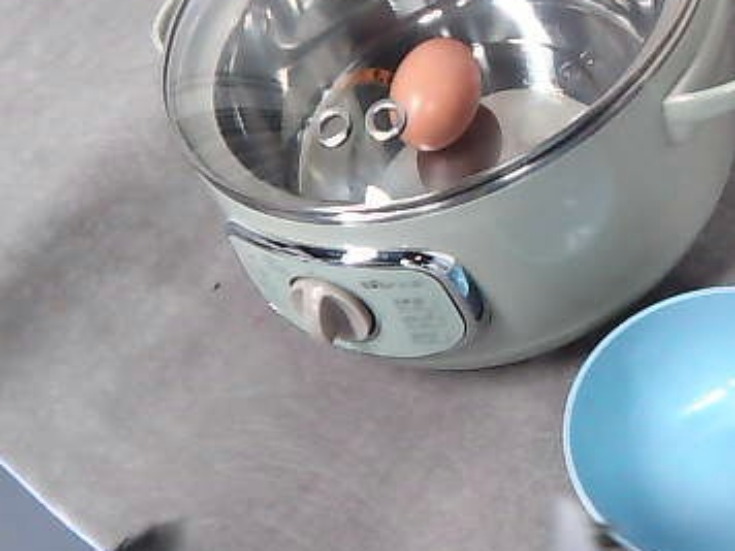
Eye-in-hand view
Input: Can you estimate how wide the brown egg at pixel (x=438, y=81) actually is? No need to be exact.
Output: 4 cm, roughly.
